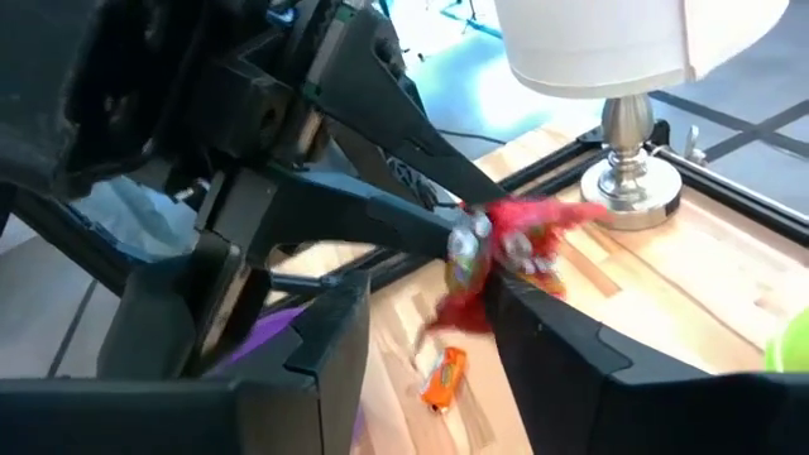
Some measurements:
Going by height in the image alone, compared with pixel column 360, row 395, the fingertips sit higher.
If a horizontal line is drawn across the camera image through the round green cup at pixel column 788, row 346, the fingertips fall above it.
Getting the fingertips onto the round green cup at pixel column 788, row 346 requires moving 28.2 cm right, 13.9 cm down and 16.3 cm forward.
